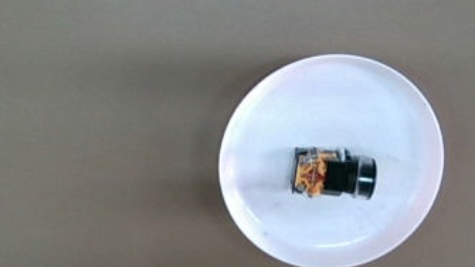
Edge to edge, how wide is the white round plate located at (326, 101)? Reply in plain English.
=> The span of the white round plate located at (326, 101) from edge to edge is 0.184 metres.
